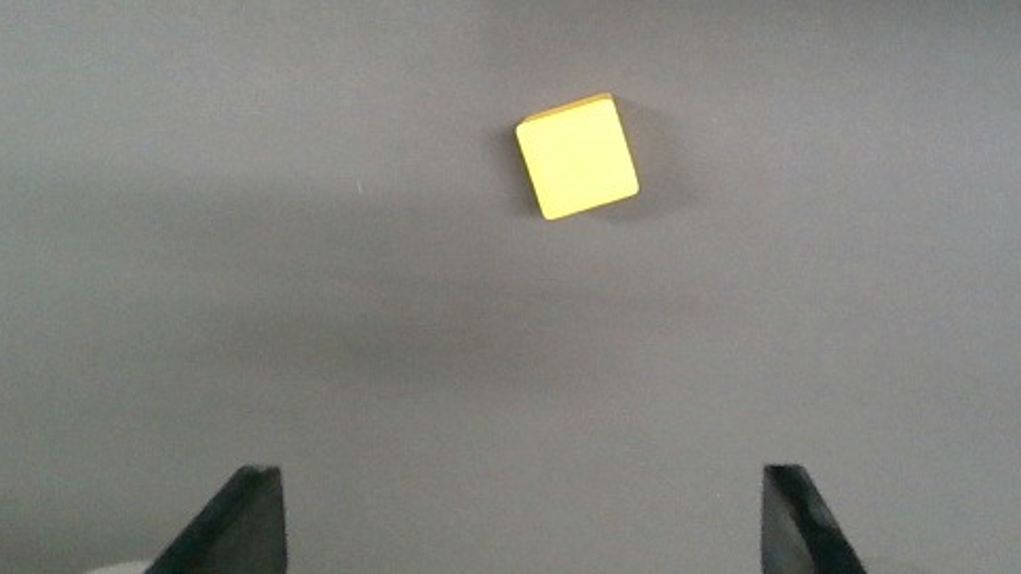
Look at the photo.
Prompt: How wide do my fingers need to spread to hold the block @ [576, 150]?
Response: 5 cm

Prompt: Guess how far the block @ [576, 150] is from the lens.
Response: 40 cm

